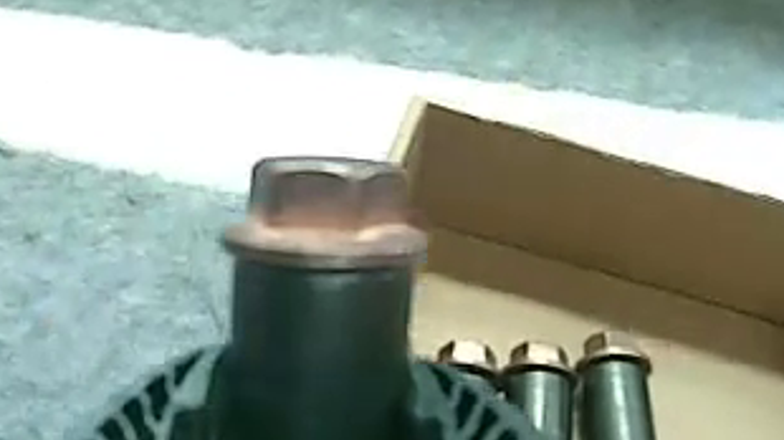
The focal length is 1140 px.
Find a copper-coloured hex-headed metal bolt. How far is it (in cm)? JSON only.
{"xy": [613, 370], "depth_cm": 29.5}
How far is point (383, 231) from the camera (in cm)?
11.7
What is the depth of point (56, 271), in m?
0.316
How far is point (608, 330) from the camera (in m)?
0.325
